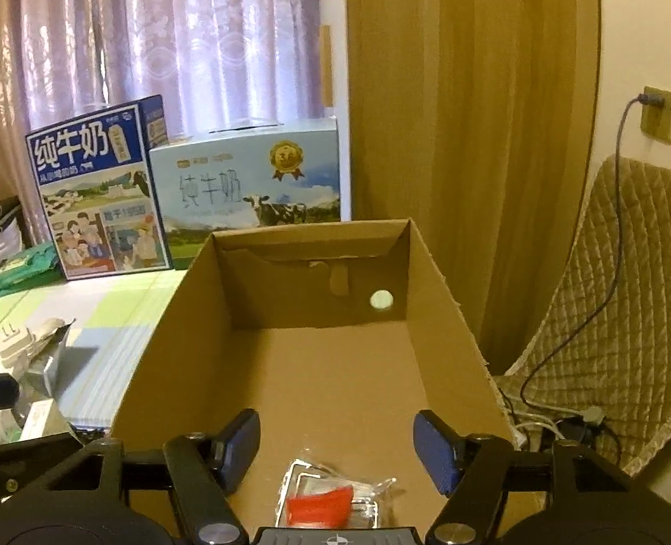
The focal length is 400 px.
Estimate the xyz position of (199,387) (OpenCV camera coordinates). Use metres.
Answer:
(-0.120, 0.099, 0.330)

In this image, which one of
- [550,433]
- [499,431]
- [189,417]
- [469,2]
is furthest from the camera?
[550,433]

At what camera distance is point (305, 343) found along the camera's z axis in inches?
17.60

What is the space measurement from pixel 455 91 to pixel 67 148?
2.105 ft

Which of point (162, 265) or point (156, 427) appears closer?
point (156, 427)

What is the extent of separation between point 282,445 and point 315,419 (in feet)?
0.14

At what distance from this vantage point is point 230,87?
4.375ft

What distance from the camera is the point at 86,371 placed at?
0.41 meters

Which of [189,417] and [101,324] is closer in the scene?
[189,417]

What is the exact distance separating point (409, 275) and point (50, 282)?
629 mm

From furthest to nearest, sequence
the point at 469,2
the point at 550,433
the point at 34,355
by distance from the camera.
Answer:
the point at 550,433 → the point at 469,2 → the point at 34,355

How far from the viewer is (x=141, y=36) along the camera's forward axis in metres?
1.19

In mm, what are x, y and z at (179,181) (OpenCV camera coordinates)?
(-226, -137, 548)

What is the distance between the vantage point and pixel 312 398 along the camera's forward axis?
0.38 metres

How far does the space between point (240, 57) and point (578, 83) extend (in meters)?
1.12

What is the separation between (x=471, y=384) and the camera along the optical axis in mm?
233

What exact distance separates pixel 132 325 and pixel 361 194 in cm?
44.5

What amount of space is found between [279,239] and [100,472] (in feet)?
1.17

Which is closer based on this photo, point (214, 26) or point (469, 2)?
point (469, 2)

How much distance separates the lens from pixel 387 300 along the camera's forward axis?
45.8 cm

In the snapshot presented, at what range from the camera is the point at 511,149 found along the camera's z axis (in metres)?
0.69

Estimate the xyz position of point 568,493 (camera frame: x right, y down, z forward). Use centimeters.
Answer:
(4.3, 3.9, 5.7)

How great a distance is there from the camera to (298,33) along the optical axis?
1240 mm
